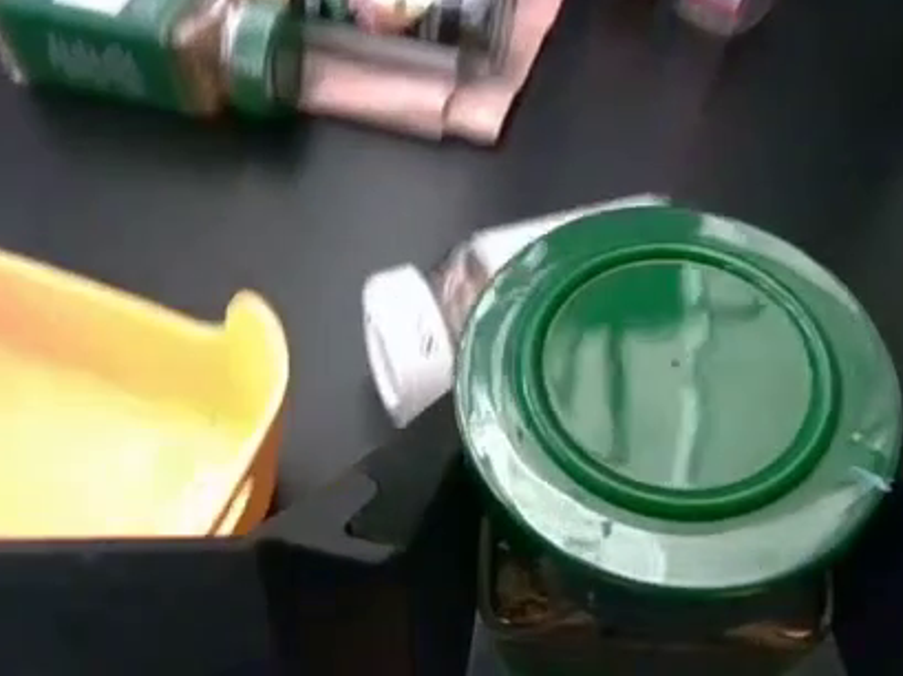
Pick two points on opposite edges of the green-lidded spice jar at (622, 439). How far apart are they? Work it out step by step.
True span ≈ 4.3 cm
Opposite edges: (464, 439), (899, 439)
Span in pixels = 899 - 464 = 435 px
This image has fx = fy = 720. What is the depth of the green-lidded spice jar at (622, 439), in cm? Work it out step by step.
Depth = focal length × true span / span in pixels = 720 × 4.3 / 435 = 7.1 cm
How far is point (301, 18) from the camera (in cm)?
29.3
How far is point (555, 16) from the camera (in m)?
0.385
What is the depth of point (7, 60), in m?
0.272
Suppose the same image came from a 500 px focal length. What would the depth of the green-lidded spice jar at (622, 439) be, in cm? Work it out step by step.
Depth = focal length × true span / span in pixels = 500 × 4.3 / 435 = 4.9 cm
